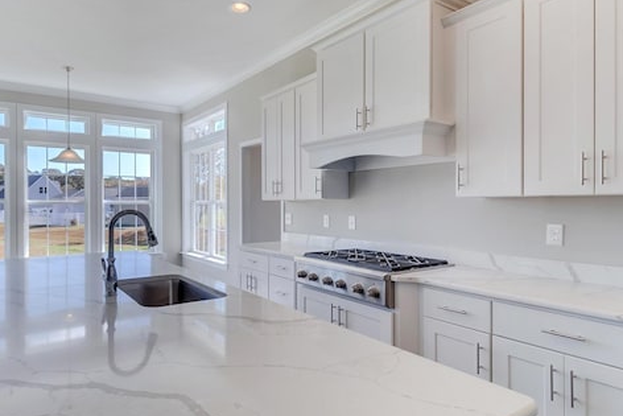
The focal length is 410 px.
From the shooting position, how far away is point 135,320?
1.31 metres

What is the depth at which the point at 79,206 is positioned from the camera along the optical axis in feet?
18.8

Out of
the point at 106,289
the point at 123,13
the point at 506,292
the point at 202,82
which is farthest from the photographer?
the point at 202,82

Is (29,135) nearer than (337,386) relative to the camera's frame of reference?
No

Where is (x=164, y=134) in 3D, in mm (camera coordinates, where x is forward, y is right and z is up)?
(6426, -2398, 1202)

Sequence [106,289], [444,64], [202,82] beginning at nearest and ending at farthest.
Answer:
[106,289] → [444,64] → [202,82]

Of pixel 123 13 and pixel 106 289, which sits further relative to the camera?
pixel 123 13

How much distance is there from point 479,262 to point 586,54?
4.07 ft

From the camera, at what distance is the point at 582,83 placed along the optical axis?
1959 mm

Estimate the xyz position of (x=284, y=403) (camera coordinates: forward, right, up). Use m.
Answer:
(0.80, -0.05, -0.38)

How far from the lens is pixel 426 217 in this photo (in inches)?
116

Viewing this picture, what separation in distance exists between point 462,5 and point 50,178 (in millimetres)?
5539

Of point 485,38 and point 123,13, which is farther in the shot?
point 123,13

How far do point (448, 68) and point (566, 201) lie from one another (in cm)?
98

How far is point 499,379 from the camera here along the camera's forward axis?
1.97m

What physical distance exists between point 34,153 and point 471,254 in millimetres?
5656

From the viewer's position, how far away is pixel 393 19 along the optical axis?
2.62 m

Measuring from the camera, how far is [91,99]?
5.76 m

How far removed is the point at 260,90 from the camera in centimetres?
467

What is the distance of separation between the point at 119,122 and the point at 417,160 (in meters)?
4.94

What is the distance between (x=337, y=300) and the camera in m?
2.73

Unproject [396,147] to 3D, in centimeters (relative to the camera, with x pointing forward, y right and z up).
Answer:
(260, 52, 38)

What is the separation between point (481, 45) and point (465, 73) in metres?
0.16
